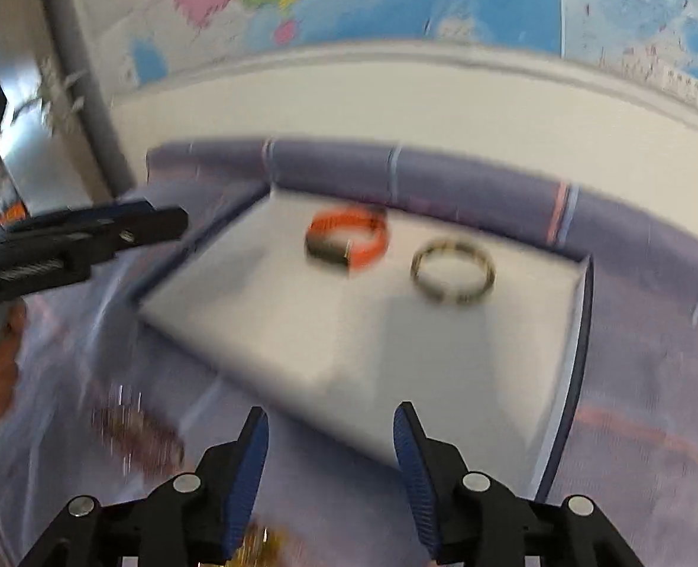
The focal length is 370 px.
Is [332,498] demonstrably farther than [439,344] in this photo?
No

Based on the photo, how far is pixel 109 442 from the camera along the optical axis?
7.16 inches

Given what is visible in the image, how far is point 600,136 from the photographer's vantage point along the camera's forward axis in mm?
233

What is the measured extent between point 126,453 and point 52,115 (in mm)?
677

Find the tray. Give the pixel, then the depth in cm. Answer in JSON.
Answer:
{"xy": [267, 319], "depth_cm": 24.7}

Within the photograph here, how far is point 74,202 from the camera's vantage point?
0.629 meters

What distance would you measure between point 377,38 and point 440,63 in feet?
0.210

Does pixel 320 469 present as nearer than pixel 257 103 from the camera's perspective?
Yes

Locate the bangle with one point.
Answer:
(453,269)

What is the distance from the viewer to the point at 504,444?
0.530 ft

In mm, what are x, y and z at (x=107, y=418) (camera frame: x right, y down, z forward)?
(-150, 80, 176)

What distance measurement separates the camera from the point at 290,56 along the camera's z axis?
13.58 inches

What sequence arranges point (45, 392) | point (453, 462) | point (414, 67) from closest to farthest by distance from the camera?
point (453, 462) < point (45, 392) < point (414, 67)

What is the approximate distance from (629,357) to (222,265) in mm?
324

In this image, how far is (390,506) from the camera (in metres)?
0.147

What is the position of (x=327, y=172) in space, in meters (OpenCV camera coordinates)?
(-0.023, -0.124, 0.391)

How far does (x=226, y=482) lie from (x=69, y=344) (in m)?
0.286

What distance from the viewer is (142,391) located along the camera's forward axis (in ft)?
0.695

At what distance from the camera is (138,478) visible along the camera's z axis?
164mm

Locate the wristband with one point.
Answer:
(348,240)
